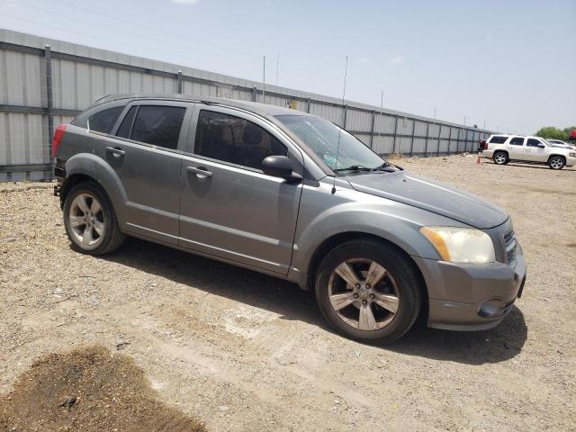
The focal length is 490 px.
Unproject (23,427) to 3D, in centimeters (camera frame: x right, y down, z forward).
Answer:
(-133, 107, 247)

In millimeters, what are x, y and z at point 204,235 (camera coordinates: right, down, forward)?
(-737, 171, 4324)

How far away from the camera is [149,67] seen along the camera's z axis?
38.3ft

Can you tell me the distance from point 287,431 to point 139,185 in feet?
9.57

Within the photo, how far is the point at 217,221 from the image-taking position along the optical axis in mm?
4242

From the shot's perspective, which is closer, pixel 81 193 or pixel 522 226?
pixel 81 193

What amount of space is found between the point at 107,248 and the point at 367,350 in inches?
115

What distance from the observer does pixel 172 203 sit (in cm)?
448

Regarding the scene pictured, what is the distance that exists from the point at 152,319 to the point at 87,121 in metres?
2.51

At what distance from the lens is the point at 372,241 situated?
3.58m

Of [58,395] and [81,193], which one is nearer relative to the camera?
[58,395]

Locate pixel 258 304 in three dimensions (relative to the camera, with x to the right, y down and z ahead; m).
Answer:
(-0.26, 0.78, 4.29)

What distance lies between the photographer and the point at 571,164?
2662 centimetres

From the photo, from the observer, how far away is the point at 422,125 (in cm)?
3459

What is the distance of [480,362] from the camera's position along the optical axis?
138 inches

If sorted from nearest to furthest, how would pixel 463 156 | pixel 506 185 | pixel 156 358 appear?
pixel 156 358 → pixel 506 185 → pixel 463 156

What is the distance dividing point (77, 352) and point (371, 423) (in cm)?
191

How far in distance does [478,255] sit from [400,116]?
2708 cm

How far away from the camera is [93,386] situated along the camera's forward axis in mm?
2824

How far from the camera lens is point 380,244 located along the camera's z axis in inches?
140

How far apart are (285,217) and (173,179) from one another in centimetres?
122

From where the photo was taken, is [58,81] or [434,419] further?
[58,81]

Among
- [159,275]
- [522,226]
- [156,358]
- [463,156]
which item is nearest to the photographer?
[156,358]
